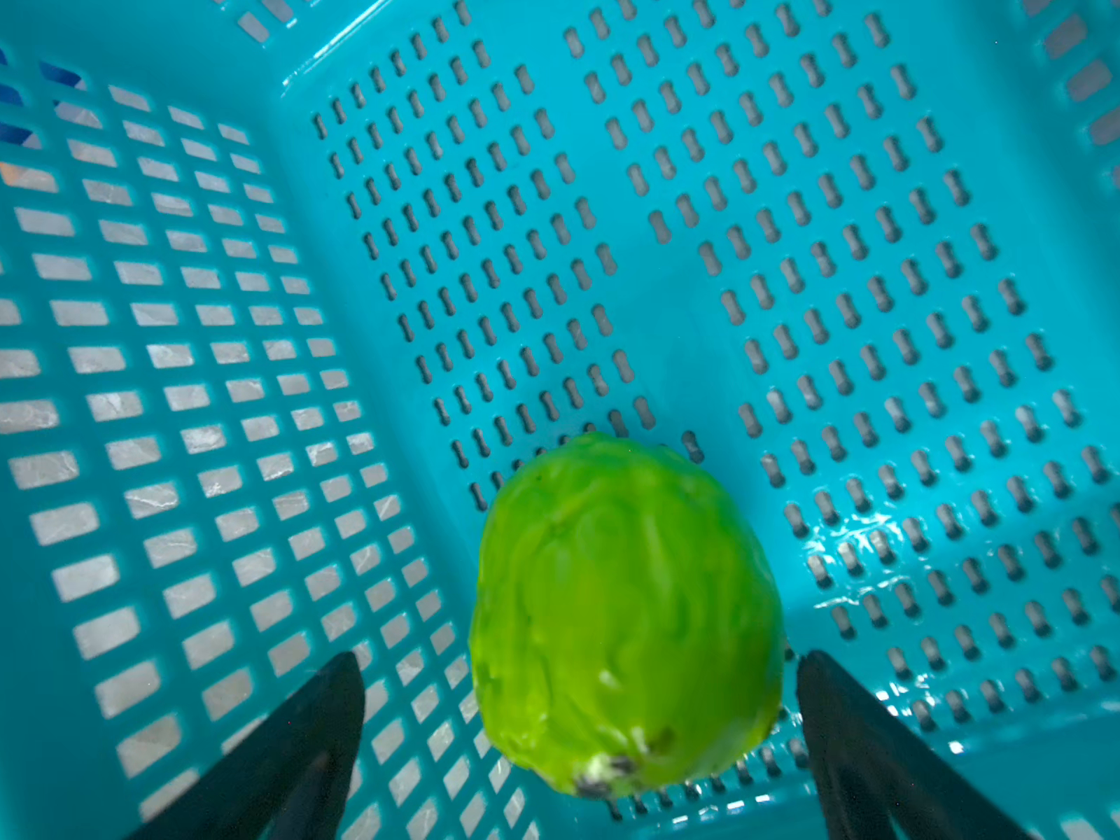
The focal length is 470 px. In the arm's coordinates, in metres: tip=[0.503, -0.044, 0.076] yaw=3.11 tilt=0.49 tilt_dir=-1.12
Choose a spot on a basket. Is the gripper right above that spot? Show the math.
Basket: pixel (326, 249)
Where the gripper would land: (583, 680)
Error right in the picture: about -0.109 m
Error up in the picture: about 0.101 m
Picture right, in the arm's axes = (cos(yaw), sin(yaw)) = (cos(3.11), sin(3.11)) = (-1.000, 0.032)
Picture up, in the arm's axes = (-sin(yaw), cos(yaw)) = (-0.032, -1.000)
Move = error right * picture right + error up * picture up = -0.109 * (-1.000, 0.032) + 0.101 * (-0.032, -1.000) = (0.106, -0.104) m
Target = tip + move = (0.503, -0.044) + (0.106, -0.104) = (0.609, -0.148) m
Length of the move = sqrt(0.106^2 + (-0.104)^2) = 0.148 m
Lined up (within 0.02 m)? 0.148 >= 0.02, so no
